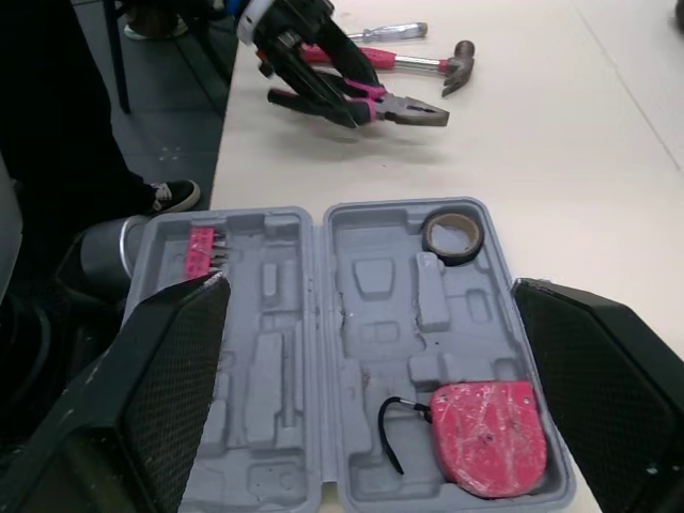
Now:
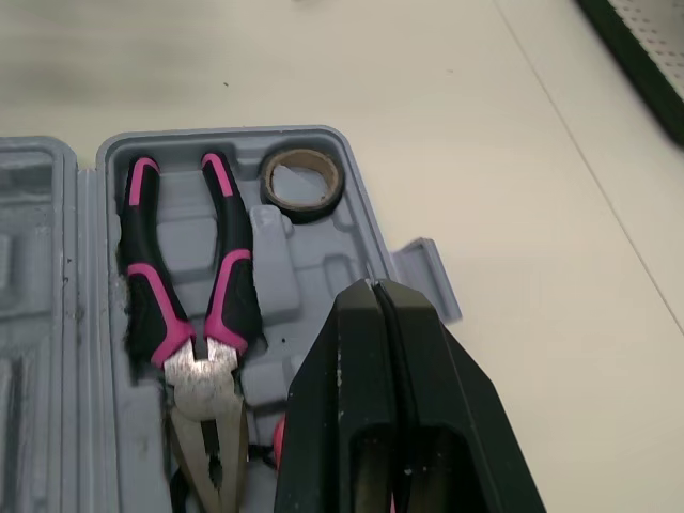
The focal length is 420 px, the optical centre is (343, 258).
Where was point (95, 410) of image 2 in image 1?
[326, 368]
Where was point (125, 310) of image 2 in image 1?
[340, 312]
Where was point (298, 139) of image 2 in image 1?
[450, 207]
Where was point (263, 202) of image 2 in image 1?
[424, 250]
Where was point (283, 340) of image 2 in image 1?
[437, 343]
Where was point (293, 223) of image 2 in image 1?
[445, 265]
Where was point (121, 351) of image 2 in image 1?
[339, 336]
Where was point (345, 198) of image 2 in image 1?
[484, 249]
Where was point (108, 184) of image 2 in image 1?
[329, 235]
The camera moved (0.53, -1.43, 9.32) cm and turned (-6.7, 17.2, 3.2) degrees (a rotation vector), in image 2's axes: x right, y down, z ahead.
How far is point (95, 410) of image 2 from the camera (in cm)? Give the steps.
Same point in image 1: (326, 368)
Lens distortion: small
With the camera's turn undone = (326, 368) rotated by (6.7, -17.2, -3.2) degrees = (201, 326)
Shift in x = 201 − 95 = 106 px
Pixels from centre = 201 − 343 = -142 px
Depth = (focal length × move right − pixels from centre × move ahead) / shift = (420 × 0.53 − (-142) × 9.32) / 106 = (222.6 − (-1323.44)) / 106 = 1546.04 / 106 = 14.6 cm
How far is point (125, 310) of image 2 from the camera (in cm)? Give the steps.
Same point in image 1: (340, 312)
Lens distortion: small
With the camera's turn undone = (340, 312) rotated by (6.7, -17.2, -3.2) degrees = (212, 267)
Shift in x = 212 − 125 = 87 px
Pixels from centre = 212 − 343 = -131 px
Depth = (focal length × move right − pixels from centre × move ahead) / shift = (420 × 0.53 − (-131) × 9.32) / 87 = (222.6 − (-1220.92)) / 87 = 1443.52 / 87 = 16.6 cm
